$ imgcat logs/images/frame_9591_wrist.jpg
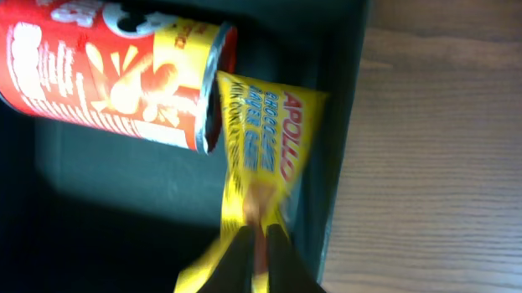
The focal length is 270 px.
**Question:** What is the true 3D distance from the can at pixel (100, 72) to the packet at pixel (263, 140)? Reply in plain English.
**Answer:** Best guess: 7.7 centimetres.

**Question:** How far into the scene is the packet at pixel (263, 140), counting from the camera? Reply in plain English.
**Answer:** I'd say 10.4 centimetres.

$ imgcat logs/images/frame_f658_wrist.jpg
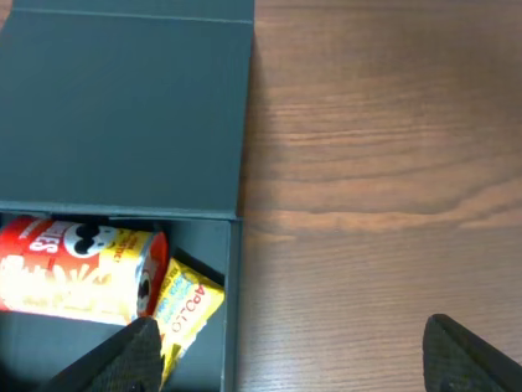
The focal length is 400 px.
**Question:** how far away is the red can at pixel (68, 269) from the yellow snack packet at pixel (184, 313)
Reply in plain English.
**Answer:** Somewhere around 8.9 centimetres.

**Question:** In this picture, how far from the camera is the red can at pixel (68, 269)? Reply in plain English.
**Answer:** Depth: 26.7 centimetres.

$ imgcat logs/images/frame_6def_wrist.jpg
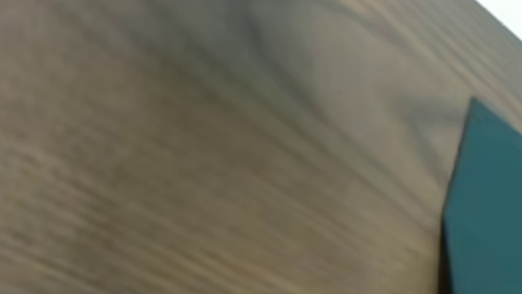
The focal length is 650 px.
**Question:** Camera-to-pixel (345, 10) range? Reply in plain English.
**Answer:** Around 34.9 centimetres.

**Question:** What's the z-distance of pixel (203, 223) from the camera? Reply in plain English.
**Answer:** 28.1 centimetres, roughly.

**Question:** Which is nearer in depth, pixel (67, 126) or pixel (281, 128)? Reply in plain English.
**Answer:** Pixel (67, 126) is nearer.

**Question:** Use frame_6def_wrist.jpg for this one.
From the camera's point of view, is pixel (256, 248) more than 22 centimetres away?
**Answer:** yes

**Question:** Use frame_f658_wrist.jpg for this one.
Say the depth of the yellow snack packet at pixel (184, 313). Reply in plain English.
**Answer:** Depth: 30.8 centimetres.

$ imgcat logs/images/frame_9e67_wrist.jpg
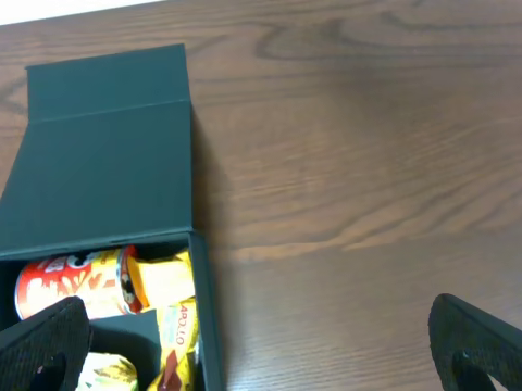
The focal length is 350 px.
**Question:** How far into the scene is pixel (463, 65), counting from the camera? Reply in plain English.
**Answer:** About 44.1 centimetres from the camera.

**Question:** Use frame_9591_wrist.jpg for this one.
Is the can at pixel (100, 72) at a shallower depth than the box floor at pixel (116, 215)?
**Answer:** yes

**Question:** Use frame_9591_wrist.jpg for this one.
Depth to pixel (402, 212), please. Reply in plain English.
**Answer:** 19.9 centimetres from the camera.

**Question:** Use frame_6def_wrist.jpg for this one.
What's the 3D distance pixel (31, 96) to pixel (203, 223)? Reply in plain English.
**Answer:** Roughly 8.0 centimetres in a straight line.

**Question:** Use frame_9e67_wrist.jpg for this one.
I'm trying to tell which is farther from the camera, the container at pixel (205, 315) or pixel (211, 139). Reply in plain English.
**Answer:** Pixel (211, 139) is farther.

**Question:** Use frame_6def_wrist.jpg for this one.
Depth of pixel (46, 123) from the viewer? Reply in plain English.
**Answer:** I'd say 26.3 centimetres.

